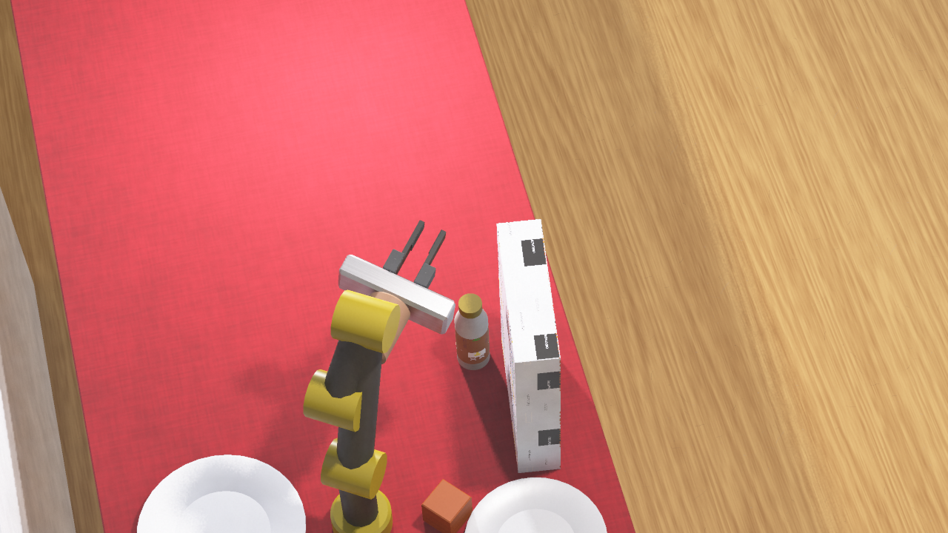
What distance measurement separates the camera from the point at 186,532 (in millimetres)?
2907

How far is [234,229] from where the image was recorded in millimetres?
3166

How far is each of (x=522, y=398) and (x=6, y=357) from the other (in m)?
0.90

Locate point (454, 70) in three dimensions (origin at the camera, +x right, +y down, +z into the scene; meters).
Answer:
(-0.028, -0.279, 3.307)

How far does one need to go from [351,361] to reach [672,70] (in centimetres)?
179.0

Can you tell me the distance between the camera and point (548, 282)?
2.78 m

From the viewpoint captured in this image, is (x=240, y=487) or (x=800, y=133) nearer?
(x=240, y=487)

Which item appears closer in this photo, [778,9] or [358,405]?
[358,405]

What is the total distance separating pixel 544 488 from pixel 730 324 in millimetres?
1152

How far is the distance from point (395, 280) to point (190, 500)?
41.4cm

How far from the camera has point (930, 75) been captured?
428.3 centimetres

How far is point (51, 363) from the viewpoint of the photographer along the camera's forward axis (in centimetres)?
399.9

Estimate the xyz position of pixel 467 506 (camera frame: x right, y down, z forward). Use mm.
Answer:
(-8, 298, 2883)

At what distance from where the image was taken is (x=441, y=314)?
2758 millimetres

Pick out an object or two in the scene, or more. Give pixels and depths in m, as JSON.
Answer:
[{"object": "box", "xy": [529, 345], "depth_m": 2.731}]

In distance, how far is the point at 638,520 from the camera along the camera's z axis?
3.80m

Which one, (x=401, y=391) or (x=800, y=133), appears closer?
(x=401, y=391)

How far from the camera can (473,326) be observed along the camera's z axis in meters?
2.95
